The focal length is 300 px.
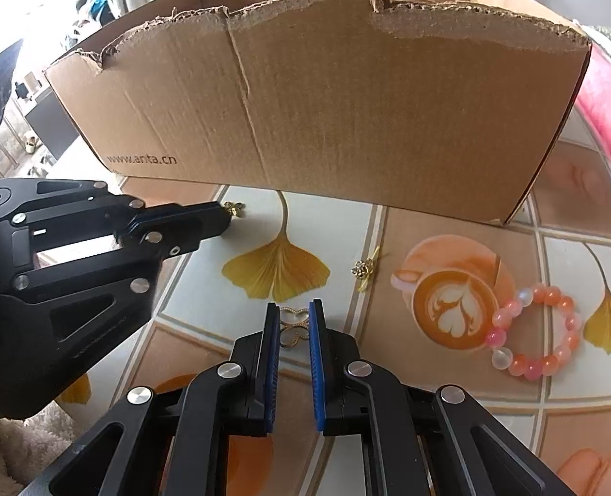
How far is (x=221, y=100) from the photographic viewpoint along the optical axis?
0.404 ft

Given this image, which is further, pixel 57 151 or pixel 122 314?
pixel 57 151

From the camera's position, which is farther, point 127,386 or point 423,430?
point 127,386

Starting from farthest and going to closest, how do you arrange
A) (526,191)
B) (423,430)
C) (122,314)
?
(526,191) > (122,314) > (423,430)

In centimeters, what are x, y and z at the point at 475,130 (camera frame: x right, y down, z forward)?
(6.9, -4.7, 10.0)

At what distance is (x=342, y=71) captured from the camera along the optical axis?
0.319 feet

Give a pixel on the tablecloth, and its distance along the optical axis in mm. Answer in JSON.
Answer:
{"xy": [504, 400], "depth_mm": 97}

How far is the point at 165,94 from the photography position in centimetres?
12.5

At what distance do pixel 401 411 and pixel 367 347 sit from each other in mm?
58

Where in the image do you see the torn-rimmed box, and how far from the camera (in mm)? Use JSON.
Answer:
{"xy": [338, 106], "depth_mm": 112}

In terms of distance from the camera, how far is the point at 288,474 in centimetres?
9.4

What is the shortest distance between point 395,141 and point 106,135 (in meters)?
0.19

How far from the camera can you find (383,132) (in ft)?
0.39

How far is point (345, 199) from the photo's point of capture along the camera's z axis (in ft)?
0.54

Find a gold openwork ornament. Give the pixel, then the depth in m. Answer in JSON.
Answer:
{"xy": [295, 326], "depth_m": 0.130}

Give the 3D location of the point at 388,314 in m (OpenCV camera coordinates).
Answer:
(0.037, 0.030, 0.128)

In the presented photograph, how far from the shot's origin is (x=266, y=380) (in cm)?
7.8

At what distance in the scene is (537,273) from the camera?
0.407ft

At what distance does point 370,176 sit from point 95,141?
0.658ft

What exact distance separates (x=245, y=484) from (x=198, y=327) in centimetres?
7.7
